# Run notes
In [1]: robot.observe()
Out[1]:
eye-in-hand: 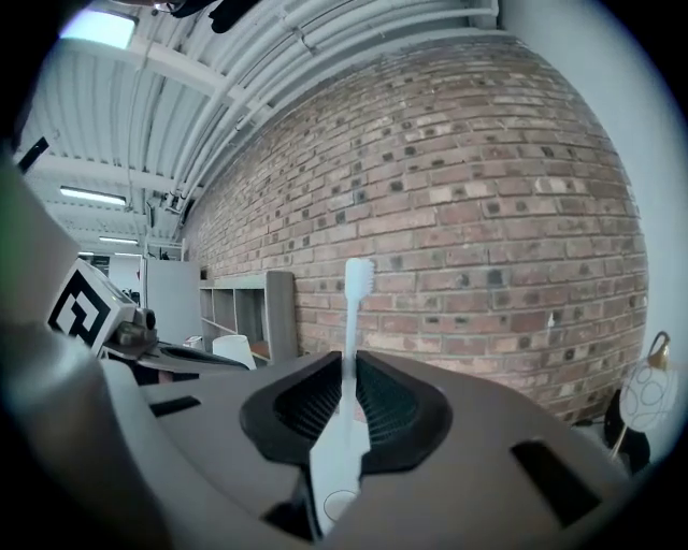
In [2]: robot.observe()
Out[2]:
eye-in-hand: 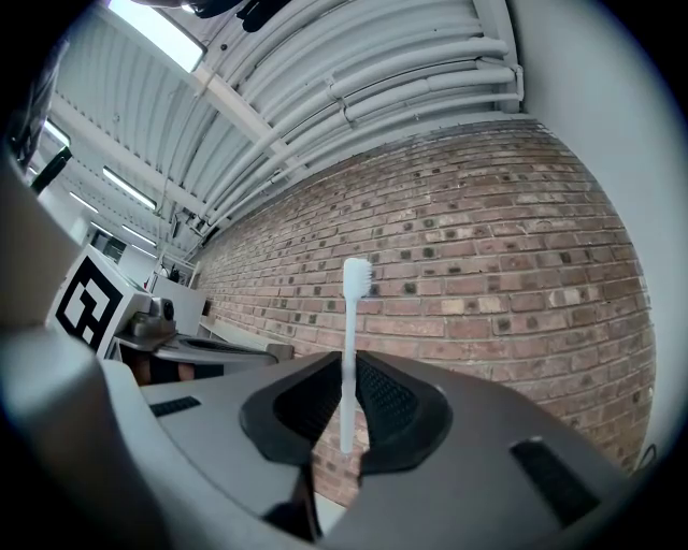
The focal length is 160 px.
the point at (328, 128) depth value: 80cm
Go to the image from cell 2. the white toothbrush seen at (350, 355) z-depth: 11cm
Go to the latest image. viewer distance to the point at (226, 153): 129cm
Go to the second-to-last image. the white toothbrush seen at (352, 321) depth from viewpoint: 11cm
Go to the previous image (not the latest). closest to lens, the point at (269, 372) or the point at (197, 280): the point at (269, 372)
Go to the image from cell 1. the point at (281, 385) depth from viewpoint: 6cm
